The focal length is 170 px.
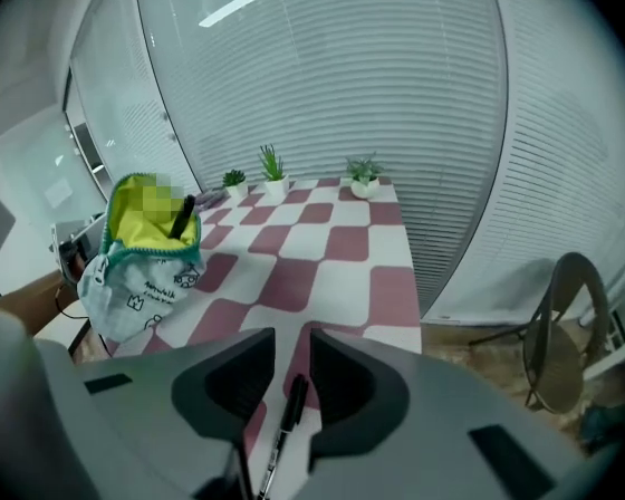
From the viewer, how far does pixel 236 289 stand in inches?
8.66

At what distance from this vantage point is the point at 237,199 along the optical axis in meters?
0.476

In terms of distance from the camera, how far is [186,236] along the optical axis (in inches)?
4.69

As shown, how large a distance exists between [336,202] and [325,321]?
26.1 centimetres

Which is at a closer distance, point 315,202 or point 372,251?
point 372,251

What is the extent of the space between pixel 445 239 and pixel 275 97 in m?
0.702

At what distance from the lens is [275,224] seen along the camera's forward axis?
0.329 meters

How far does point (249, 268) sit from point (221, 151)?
0.529 m

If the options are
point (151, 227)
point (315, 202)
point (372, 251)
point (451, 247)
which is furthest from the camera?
point (451, 247)

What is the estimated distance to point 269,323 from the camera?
17.9 centimetres

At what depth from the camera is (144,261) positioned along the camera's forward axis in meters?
0.101

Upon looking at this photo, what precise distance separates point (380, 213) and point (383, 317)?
0.203 meters

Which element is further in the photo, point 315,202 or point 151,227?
point 315,202

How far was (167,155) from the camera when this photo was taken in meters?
0.557

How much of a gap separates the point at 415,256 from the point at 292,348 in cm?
62.3

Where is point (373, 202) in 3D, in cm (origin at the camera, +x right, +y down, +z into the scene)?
(12.7, -9.8, 33.8)

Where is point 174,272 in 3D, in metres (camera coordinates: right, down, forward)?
(-0.122, 0.021, 0.121)

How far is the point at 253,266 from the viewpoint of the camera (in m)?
0.250

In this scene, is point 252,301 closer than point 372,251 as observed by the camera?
Yes

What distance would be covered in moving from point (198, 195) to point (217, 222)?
38.3 cm

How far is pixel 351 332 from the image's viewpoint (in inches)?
6.38

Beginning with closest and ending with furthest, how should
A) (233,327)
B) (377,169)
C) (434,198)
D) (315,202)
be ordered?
(233,327) → (377,169) → (315,202) → (434,198)

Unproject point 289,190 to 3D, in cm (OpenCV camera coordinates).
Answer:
(-6.2, -16.6, 45.1)
